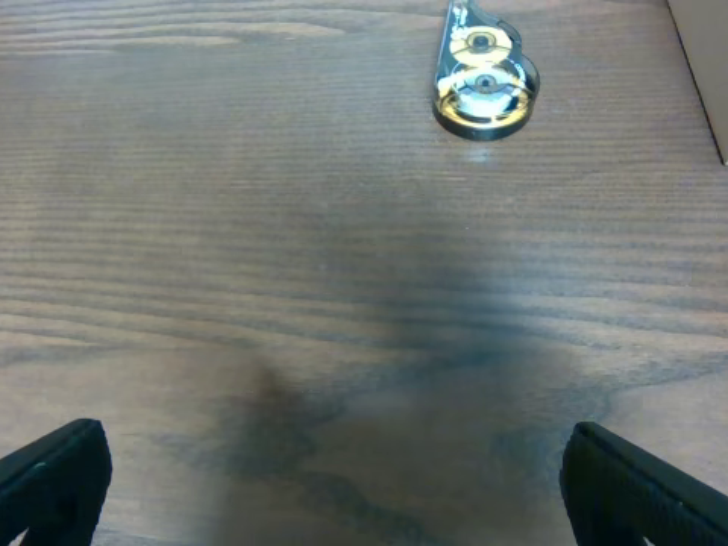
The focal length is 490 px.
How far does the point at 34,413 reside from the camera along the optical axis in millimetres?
182

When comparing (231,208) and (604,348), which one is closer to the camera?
(604,348)

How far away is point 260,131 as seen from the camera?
0.24 metres

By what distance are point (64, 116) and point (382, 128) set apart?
0.17 meters

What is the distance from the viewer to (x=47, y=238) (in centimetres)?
22.0

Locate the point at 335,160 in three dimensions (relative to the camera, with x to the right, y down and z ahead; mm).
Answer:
(-13, -52, 227)

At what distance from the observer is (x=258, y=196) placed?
0.726 feet

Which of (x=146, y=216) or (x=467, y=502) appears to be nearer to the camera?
(x=467, y=502)

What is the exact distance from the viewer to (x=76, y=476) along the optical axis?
0.08 metres

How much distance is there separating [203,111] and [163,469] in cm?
17.3

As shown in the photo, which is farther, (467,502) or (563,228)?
(563,228)

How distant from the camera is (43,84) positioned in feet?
0.89

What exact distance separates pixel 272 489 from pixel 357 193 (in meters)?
0.12

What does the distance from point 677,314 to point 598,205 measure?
0.168ft

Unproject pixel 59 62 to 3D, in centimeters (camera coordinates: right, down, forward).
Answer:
(-18.1, -12.5, 27.9)

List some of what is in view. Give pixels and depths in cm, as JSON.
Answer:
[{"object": "tape dispenser", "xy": [483, 88], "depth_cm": 22.3}]

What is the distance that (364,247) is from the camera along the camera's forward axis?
0.671 feet

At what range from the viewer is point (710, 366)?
6.82 inches
